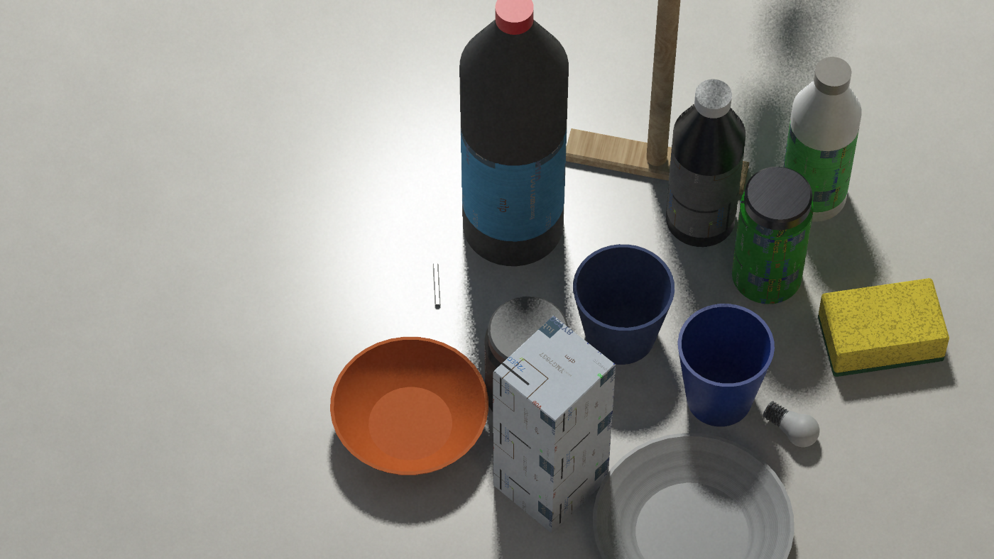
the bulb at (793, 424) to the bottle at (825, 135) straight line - 0.8 feet.
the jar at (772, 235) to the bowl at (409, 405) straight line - 1.1 feet.
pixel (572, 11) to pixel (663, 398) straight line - 1.3 feet.
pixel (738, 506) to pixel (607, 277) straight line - 0.7 feet.
